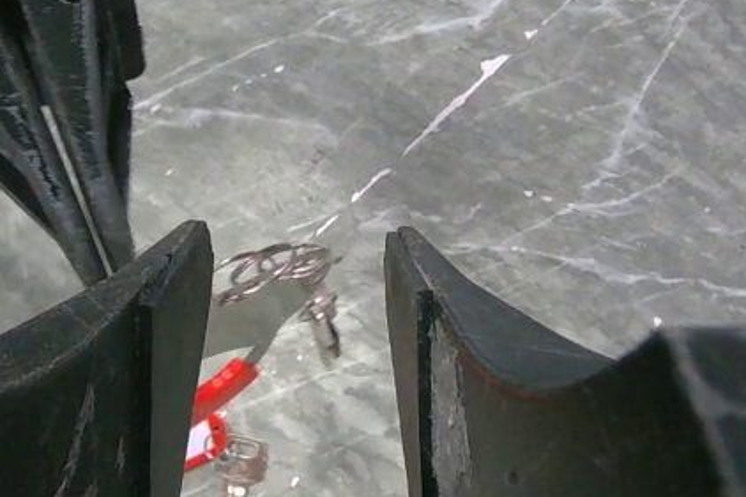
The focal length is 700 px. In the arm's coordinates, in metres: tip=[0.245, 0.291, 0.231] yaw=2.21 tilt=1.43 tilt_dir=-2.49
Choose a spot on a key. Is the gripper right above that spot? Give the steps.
Key: at (243, 464)
Where the gripper would land: (353, 424)
Gap right in the image ~ -0.053 m
Gap up in the image ~ -0.018 m
Image right, in the arm's axes = (cos(yaw), sin(yaw)) = (cos(2.21), sin(2.21)) = (-0.597, 0.803)
Image up, in the arm's axes = (-sin(yaw), cos(yaw)) = (-0.803, -0.597)
Move = gap right * image right + gap up * image up = -0.053 * (-0.597, 0.803) + (-0.018) * (-0.803, -0.597) = (0.046, -0.032) m
New position = tip + move = (0.245, 0.291) + (0.046, -0.032) = (0.291, 0.259) m
Length of the move = sqrt(0.046**2 + (-0.032)**2) = 0.056 m
Lined up (within 0.02 m)? 0.056 >= 0.02, so no
